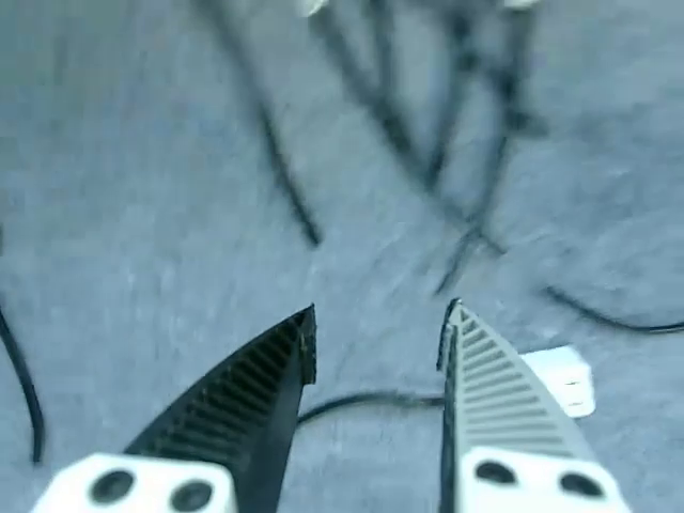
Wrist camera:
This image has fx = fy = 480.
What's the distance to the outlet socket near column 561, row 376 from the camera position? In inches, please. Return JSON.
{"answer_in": 8.8}

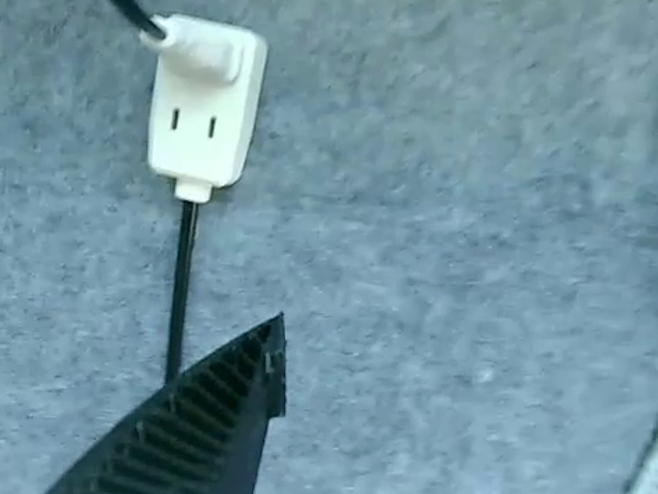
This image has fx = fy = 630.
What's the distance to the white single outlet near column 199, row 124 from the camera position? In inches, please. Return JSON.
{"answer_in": 7.5}

